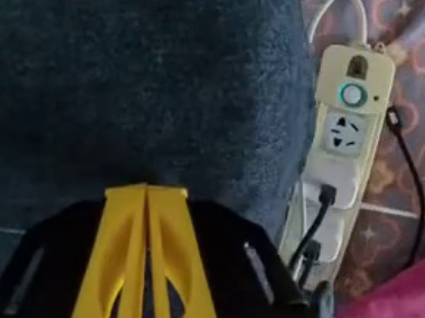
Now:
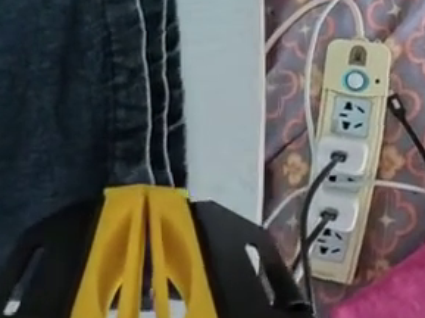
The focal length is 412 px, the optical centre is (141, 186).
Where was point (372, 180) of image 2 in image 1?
[360, 201]
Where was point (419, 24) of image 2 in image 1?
out of view
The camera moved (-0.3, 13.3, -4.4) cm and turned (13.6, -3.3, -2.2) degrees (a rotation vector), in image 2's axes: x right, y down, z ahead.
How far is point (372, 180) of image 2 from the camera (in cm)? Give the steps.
Match in image 1: (360, 201)
Lens distortion: too large to triangulate
Depth by eye ≈ 44.7 cm
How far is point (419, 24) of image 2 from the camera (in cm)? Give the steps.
Match in image 1: out of view, so can't triangulate
Depth by eye ≈ 42.6 cm
